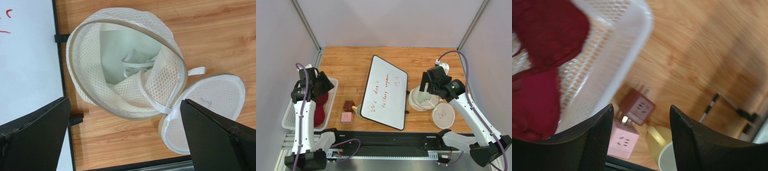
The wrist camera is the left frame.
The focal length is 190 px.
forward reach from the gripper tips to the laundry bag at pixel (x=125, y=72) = 6 in.
